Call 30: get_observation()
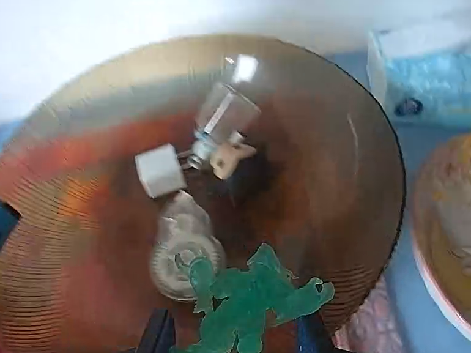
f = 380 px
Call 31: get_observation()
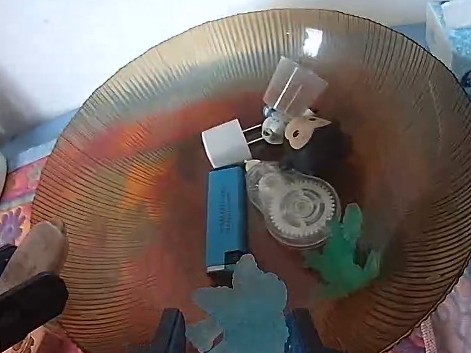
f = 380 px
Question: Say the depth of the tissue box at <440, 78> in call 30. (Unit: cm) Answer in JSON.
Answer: {"value_cm": 26.5}

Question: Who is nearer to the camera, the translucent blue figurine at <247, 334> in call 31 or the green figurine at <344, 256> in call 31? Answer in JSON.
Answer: {"value": "translucent blue figurine"}

